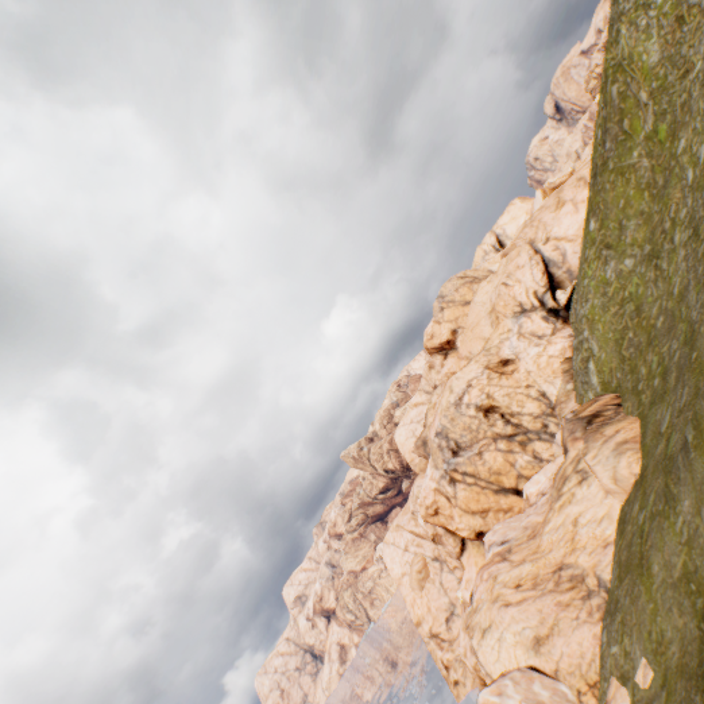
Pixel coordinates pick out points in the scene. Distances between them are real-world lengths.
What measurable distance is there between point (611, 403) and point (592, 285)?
11.2 meters

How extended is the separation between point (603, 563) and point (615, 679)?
21.3 ft

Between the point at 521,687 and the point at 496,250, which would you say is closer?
the point at 521,687

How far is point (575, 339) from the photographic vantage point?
40.6 meters

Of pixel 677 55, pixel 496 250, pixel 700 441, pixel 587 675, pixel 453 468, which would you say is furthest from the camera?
pixel 496 250

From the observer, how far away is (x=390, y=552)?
75431mm

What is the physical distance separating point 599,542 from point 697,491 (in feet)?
41.1

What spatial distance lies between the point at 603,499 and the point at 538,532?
5835 mm

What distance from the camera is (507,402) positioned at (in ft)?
160

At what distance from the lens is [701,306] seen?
19780mm

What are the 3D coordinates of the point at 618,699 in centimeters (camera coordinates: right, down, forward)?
(1020, 1326, 1623)

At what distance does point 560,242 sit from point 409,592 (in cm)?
5875

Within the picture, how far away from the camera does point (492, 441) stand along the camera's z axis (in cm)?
4782

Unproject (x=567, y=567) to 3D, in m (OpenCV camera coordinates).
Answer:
(12.35, 12.33, 24.58)

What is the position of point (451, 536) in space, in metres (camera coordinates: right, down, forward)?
(13.20, 24.27, 55.98)

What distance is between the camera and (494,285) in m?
58.6

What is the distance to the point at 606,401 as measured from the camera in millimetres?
31793

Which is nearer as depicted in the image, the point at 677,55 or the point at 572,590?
the point at 572,590

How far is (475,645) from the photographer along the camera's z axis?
2620 cm

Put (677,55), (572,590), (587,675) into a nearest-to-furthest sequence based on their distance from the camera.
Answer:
(587,675) < (572,590) < (677,55)

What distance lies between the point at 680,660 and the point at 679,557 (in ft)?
9.92

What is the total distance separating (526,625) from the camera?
76.5 ft

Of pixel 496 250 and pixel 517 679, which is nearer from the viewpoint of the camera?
pixel 517 679
